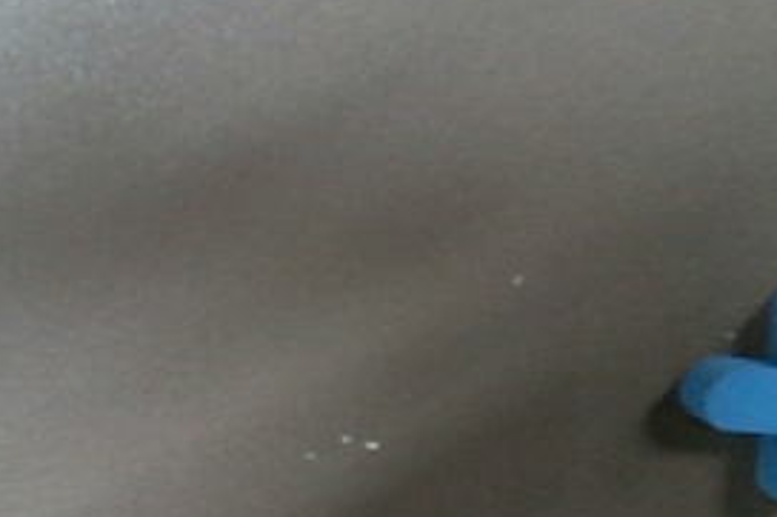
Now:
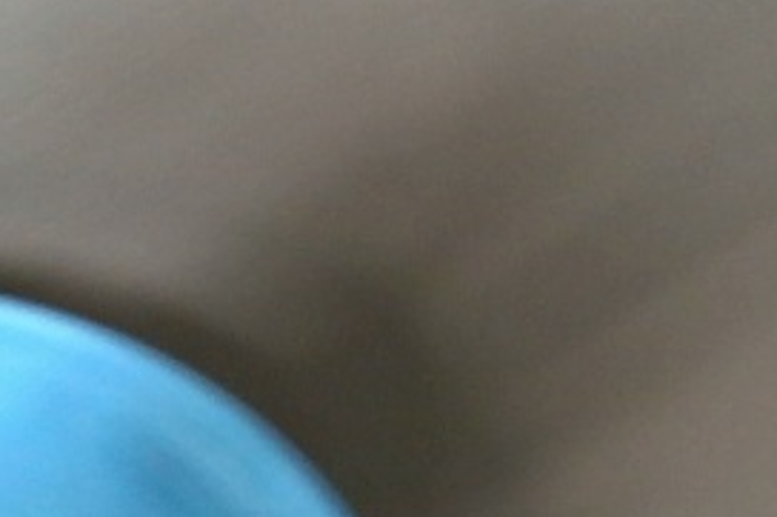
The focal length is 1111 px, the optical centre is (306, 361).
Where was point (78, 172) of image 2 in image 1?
out of view
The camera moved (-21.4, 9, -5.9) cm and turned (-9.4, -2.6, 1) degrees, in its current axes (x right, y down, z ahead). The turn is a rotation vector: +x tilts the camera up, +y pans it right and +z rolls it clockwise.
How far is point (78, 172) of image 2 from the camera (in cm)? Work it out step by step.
Match in image 1: out of view, so can't triangulate
Depth by eye ≈ 20.2 cm
